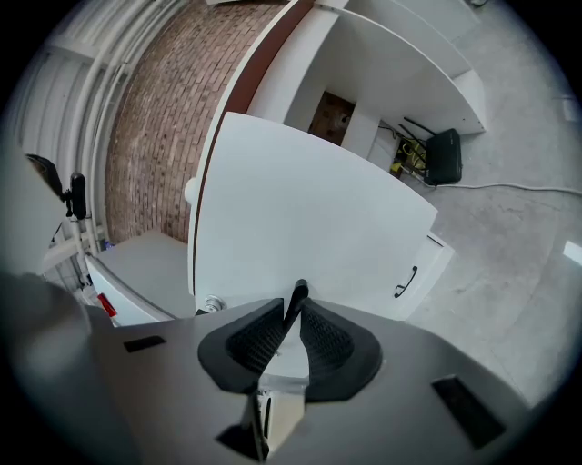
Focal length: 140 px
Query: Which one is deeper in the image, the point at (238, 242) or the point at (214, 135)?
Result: The point at (214, 135)
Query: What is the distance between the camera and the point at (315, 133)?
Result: Roughly 64.8 centimetres
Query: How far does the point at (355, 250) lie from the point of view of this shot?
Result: Roughly 10.7 centimetres
